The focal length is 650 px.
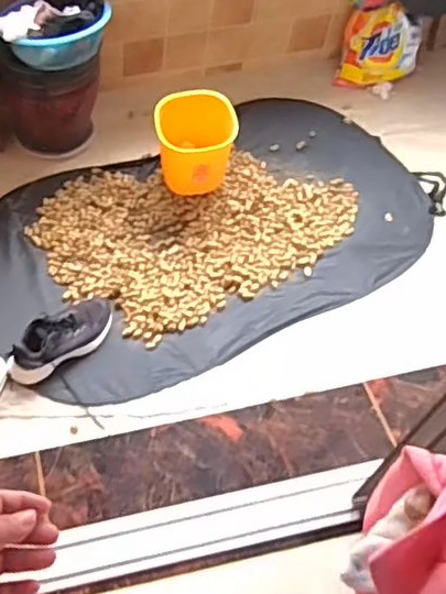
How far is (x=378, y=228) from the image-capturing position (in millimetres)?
1835

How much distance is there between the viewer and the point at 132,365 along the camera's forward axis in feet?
5.069

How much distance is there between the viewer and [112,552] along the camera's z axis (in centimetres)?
132.1

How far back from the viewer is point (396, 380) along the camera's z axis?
1607mm

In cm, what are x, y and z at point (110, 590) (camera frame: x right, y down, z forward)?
(-22.6, 56.0, 129.4)

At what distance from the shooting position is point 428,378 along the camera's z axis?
1.605m

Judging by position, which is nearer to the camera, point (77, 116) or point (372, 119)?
point (77, 116)

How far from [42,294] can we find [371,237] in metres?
0.882

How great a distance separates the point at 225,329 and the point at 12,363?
0.516 meters

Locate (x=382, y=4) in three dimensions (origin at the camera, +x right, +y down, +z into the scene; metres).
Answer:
(0.469, -0.888, 1.999)

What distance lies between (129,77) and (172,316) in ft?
2.854

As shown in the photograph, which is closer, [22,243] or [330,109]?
[22,243]

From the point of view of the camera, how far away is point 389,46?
2068 millimetres

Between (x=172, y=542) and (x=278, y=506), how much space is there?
0.221m

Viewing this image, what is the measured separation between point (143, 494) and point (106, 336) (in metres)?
0.376

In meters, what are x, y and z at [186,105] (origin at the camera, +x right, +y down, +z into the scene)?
(-0.099, -0.500, 1.652)

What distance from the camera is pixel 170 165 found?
1.730 m

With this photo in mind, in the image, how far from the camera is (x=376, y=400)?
1.549 metres

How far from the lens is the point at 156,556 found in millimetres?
1330

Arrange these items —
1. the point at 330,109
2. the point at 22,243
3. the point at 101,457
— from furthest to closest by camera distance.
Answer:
1. the point at 330,109
2. the point at 22,243
3. the point at 101,457

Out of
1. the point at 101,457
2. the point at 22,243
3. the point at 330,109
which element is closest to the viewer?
the point at 101,457

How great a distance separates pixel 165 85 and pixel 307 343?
39.05 inches

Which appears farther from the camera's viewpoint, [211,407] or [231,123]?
[231,123]
